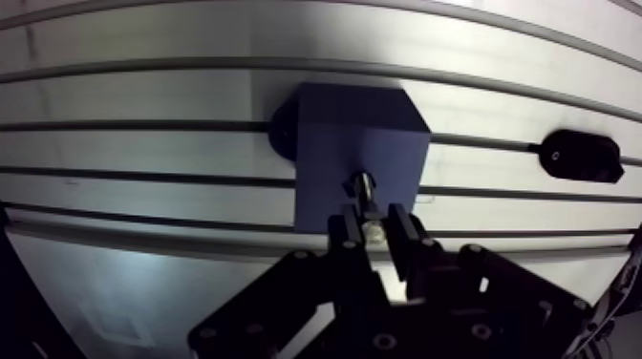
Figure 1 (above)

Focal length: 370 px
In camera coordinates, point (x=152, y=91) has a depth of 25 cm.
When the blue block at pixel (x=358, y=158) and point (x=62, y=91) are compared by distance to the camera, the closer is the blue block at pixel (x=358, y=158).
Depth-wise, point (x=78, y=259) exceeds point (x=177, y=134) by 7 cm.
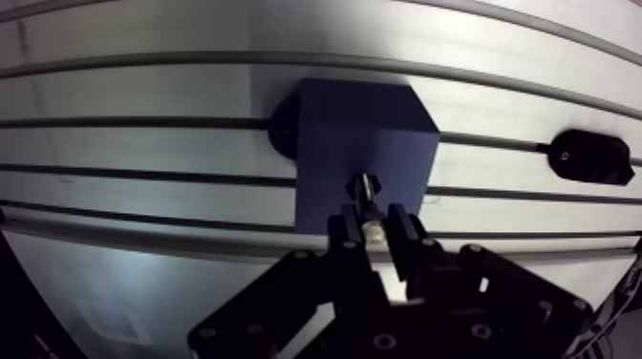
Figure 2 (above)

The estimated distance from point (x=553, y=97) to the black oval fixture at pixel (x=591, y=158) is 7 cm.
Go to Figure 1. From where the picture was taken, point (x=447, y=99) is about 25 cm away.
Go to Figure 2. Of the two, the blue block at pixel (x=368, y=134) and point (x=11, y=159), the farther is point (x=11, y=159).
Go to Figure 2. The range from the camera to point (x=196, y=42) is 22 cm.
